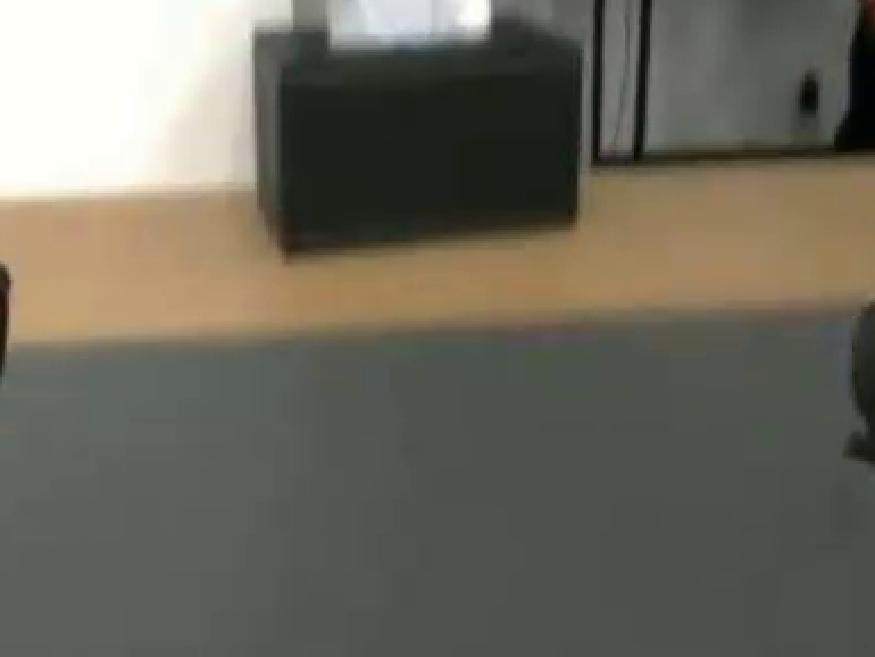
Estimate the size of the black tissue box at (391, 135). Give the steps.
Actual span ≈ 20.9 cm
Endpoints: (257, 142), (580, 126)
Apparent span = √((580 - 257)² + (142 - 126)²) = 323 px
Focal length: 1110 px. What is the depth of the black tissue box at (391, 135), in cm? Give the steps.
Depth = focal length × actual span / apparent span = 1110 × 20.9 / 323 = 71.8 cm
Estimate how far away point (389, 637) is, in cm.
37.9
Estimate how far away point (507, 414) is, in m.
0.513
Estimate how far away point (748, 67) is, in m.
3.026
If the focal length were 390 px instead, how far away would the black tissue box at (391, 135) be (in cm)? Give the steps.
Depth = focal length × actual span / apparent span = 390 × 20.9 / 323 = 25.2 cm
